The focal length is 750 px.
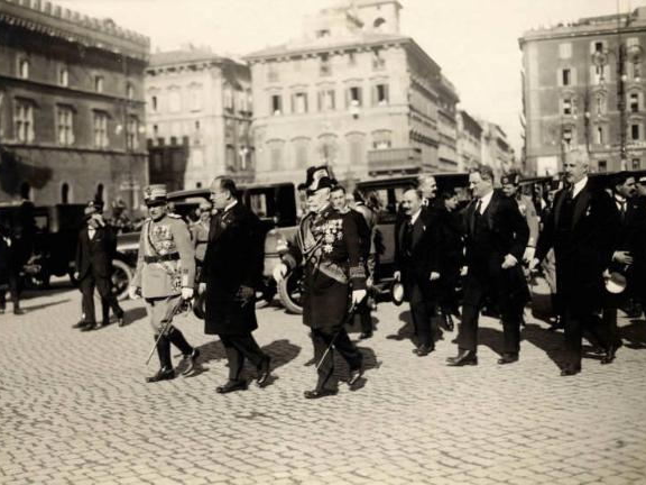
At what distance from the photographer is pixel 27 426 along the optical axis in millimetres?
6152

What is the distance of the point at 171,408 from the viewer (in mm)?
6518

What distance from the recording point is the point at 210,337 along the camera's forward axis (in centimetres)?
1040

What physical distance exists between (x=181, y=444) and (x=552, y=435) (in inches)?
104

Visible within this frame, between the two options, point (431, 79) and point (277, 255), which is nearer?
point (277, 255)

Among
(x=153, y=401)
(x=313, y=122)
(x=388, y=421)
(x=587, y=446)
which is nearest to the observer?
(x=587, y=446)

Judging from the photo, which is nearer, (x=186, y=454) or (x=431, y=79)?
(x=186, y=454)

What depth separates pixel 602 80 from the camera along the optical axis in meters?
31.0

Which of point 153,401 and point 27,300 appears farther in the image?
point 27,300

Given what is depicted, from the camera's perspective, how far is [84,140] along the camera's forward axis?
1871 inches

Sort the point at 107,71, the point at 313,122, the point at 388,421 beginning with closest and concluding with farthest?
1. the point at 388,421
2. the point at 107,71
3. the point at 313,122

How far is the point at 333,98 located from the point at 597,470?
56.6m

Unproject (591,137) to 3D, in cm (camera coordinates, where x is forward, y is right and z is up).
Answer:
(4216, 1520, 593)

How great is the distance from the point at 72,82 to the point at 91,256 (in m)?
38.2

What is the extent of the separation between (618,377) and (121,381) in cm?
491

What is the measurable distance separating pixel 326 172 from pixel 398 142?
50.8 metres

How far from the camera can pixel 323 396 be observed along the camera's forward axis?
21.9 feet

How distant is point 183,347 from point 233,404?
157cm

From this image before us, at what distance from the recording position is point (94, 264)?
39.3ft

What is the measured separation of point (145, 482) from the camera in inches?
183

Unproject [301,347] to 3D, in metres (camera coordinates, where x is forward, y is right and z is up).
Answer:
(9.31, -0.27, -1.31)

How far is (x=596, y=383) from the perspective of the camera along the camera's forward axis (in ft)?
21.8

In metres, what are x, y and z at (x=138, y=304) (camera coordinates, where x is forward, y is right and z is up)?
(14.90, -3.68, -1.24)
